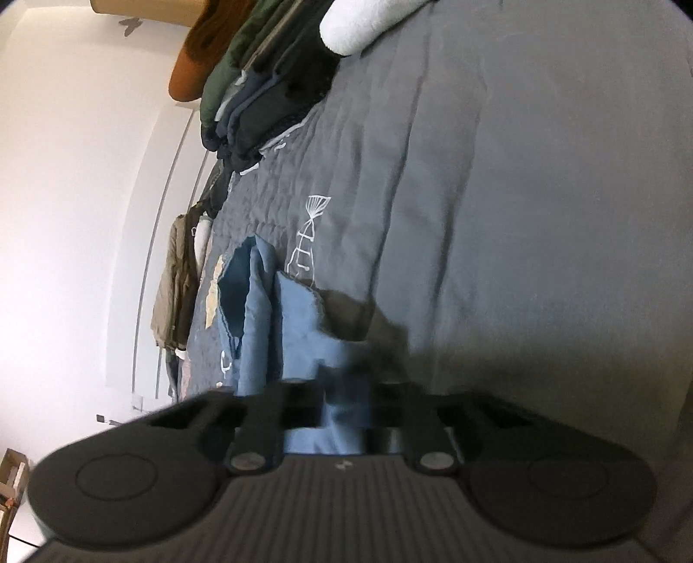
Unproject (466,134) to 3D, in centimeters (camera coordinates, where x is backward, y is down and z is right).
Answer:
(-14.1, -7.9, 6.1)

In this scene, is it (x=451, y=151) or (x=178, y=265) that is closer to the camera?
(x=451, y=151)

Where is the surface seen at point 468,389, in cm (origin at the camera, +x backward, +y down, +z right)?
(-11.6, 3.8, 4.9)

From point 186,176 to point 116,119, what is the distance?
61.1cm

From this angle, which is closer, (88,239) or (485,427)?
(485,427)

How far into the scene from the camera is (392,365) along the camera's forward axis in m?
0.144

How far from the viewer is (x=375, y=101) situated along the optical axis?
23.4 centimetres

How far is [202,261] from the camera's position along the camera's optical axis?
54.81 inches

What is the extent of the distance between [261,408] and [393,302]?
0.338 ft

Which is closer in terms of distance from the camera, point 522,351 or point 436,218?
point 522,351

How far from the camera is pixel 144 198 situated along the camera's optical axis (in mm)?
1474

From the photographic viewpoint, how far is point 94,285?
1.477 metres

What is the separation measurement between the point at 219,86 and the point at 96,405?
2.206 metres

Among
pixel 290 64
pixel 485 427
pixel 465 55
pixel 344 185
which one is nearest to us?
pixel 485 427

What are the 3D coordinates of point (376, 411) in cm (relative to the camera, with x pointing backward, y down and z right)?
(-9.3, 3.6, 1.0)

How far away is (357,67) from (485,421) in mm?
354

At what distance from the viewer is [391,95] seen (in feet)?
0.702

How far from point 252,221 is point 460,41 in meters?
0.469

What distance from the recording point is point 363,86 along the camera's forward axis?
0.264 metres

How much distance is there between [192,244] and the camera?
1.417 metres

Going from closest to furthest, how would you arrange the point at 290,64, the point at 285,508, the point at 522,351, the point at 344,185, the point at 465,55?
the point at 285,508 < the point at 522,351 < the point at 465,55 < the point at 344,185 < the point at 290,64

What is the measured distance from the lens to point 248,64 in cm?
31.2

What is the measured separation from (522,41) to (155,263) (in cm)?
184.2
